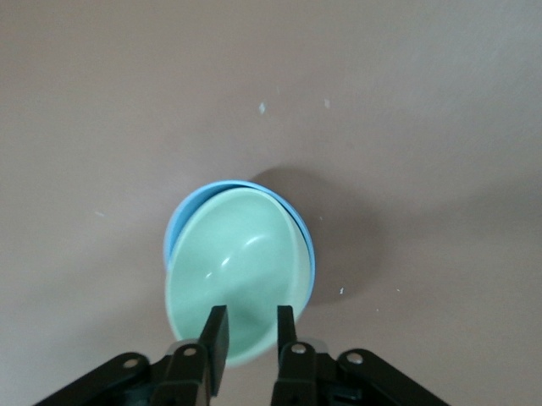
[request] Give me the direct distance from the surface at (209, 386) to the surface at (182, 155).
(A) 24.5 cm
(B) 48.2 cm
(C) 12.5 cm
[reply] A
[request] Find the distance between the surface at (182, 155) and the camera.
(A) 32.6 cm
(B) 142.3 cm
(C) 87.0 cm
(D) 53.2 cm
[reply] A
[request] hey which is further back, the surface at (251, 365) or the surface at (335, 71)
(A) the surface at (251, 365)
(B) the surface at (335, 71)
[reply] A
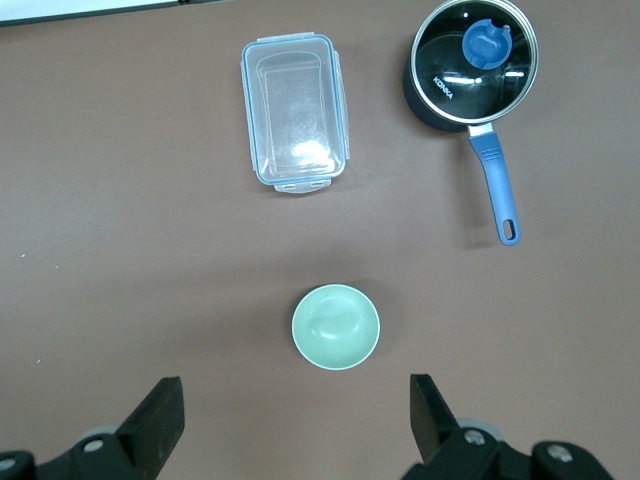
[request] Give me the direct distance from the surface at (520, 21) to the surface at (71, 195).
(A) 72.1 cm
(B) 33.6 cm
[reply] A
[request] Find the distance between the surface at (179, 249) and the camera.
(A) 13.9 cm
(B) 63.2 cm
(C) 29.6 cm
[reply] B
